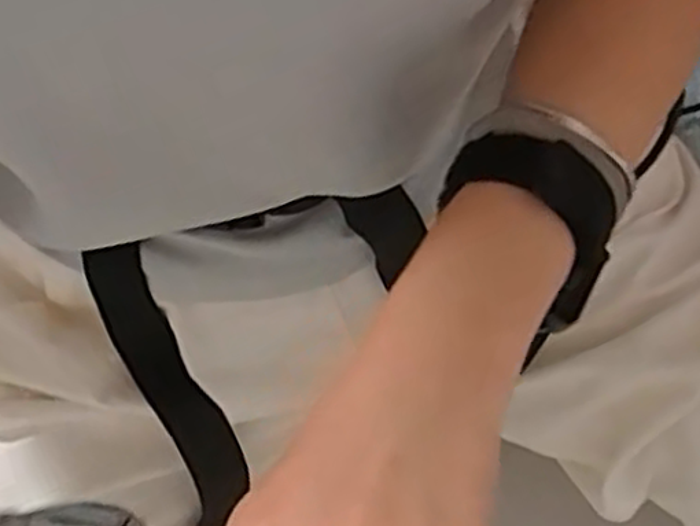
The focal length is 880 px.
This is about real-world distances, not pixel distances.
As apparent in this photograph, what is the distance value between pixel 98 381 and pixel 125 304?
5.8 centimetres

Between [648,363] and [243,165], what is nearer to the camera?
[243,165]

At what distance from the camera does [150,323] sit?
465 mm

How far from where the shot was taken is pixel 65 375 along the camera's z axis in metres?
0.491

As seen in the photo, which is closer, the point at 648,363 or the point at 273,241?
the point at 273,241

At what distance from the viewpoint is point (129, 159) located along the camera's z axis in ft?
1.039

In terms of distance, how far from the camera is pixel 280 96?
30.1 cm

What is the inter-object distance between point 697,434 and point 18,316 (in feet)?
1.249

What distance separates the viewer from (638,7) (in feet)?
1.015

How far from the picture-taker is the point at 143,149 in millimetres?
312

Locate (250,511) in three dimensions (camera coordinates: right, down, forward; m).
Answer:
(-0.027, 0.068, 0.238)

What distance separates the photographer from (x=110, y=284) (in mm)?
447

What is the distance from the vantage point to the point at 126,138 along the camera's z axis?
0.306 meters

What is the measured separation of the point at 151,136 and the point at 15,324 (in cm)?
23.6

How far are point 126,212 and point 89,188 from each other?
0.078 feet

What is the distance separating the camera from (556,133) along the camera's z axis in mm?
289

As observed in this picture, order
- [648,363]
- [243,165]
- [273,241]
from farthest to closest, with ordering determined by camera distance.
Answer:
[648,363] → [273,241] → [243,165]

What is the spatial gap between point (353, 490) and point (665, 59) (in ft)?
0.608

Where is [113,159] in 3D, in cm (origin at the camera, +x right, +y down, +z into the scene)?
(-7.9, -3.4, 31.3)

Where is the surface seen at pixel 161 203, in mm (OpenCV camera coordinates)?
(-70, -21, 347)

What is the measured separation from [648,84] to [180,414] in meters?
0.305

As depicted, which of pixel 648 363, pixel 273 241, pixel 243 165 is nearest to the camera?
pixel 243 165
